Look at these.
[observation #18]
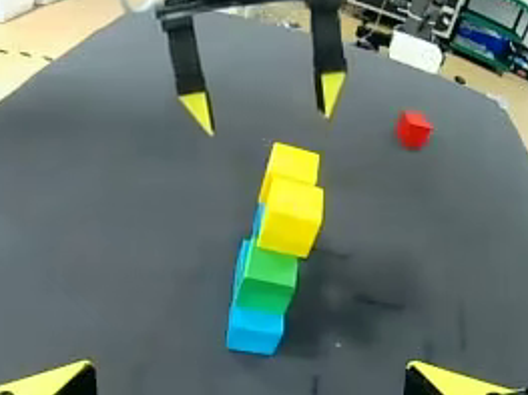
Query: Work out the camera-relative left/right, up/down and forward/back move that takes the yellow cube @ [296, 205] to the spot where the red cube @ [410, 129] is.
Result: 15.1 centimetres to the right, then 9.8 centimetres up, then 23.4 centimetres forward
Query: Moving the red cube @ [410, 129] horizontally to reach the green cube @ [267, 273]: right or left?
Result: left
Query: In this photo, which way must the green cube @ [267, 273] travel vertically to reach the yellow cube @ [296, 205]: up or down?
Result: up
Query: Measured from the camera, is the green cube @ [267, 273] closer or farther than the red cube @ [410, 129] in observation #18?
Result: closer
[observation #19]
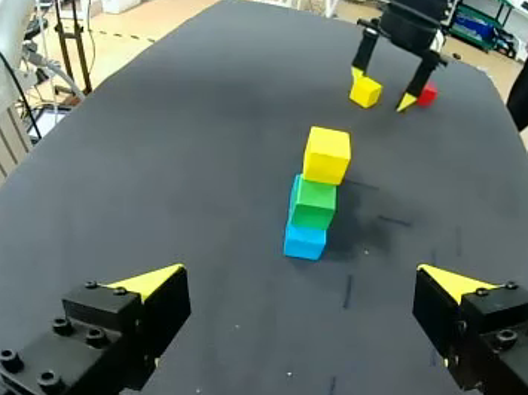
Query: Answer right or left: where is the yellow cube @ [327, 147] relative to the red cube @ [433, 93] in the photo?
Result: left
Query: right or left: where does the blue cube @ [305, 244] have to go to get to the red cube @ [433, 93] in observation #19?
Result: right
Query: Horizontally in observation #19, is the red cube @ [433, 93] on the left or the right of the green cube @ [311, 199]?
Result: right
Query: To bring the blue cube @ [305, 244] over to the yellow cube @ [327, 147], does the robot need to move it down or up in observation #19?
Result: up
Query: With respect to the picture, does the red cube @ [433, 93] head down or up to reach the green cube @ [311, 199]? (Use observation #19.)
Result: down
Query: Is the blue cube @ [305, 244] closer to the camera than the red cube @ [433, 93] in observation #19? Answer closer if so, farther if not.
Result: closer
